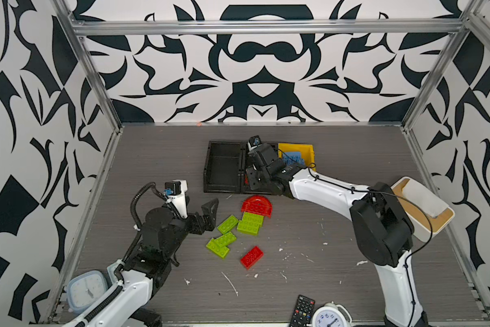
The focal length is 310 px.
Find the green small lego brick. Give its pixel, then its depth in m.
(229, 223), 0.961 m
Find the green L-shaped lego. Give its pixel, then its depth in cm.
(220, 245), 89.2 cm
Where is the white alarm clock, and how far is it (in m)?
(331, 326), 0.759 m
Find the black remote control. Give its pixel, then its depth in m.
(302, 312), 0.792 m
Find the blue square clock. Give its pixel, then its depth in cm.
(83, 289), 80.9 cm
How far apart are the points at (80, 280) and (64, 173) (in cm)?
32.8
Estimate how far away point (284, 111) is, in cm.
125.3
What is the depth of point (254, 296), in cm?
83.1
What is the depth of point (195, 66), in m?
1.09
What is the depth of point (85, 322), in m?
0.47
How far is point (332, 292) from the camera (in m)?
0.84
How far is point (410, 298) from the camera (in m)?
0.62
